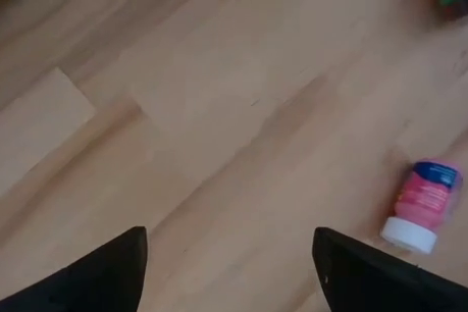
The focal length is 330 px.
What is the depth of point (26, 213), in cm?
23.6
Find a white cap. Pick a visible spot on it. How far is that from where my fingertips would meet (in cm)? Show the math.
Where the fingertips would meet: at (234, 244), depth ≈ 11.0 cm
White cap: at (402, 232), depth ≈ 27.2 cm
Forward = object depth − fingertip depth = 27.2 − 11.0 = 16.2 cm
Right of the fingertips ≈ 15.4 cm
Down from the fingertips ≈ 1.9 cm
Straight-line distance = √(forward² + right² + down²) = √(16.2² + 15.4² + 1.9²) = 22.4 cm
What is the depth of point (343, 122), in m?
0.286
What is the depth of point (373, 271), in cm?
7.5
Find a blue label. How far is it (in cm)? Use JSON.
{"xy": [438, 173], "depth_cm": 27.0}
